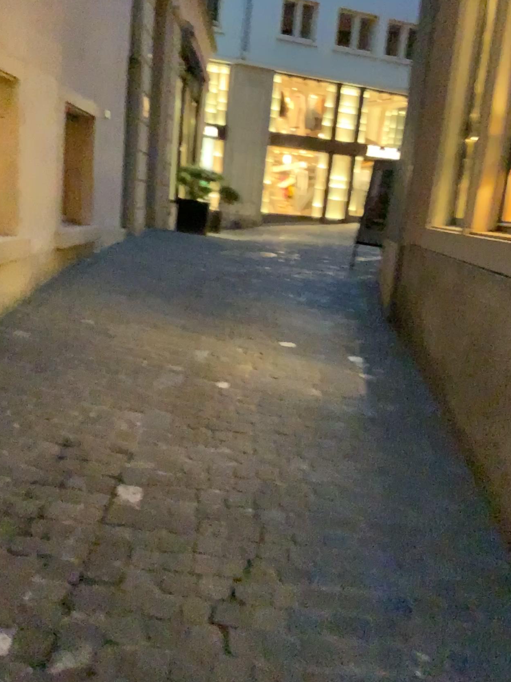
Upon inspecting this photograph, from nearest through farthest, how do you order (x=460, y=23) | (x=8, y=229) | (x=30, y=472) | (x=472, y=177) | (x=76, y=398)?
1. (x=30, y=472)
2. (x=76, y=398)
3. (x=472, y=177)
4. (x=460, y=23)
5. (x=8, y=229)

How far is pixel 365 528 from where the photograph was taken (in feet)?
7.65

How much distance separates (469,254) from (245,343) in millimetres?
1646

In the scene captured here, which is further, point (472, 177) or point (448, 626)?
point (472, 177)

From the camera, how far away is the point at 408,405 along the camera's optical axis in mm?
3463

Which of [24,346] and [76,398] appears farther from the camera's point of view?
[24,346]

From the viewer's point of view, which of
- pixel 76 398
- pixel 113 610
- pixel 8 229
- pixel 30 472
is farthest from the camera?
pixel 8 229

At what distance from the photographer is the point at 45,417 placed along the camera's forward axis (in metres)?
2.95

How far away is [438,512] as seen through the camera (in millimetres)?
2463

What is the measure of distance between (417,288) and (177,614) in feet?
9.33

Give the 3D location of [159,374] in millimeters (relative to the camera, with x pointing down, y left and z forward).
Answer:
(186, 535, 3638)

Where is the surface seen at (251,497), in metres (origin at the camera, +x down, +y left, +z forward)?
(0.59, 0.01, 2.49)

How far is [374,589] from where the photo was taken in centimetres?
202

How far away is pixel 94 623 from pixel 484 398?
166cm

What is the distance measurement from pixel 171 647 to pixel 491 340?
5.44 feet

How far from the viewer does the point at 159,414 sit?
314 cm

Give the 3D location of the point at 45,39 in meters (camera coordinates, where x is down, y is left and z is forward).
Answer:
(-2.25, 1.57, 4.85)

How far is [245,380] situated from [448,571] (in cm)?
176

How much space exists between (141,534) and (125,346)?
1935 mm

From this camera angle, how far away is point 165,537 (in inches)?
86.6

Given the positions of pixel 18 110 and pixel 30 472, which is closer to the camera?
pixel 30 472

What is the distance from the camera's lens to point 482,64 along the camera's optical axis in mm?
3925

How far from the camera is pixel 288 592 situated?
1985mm
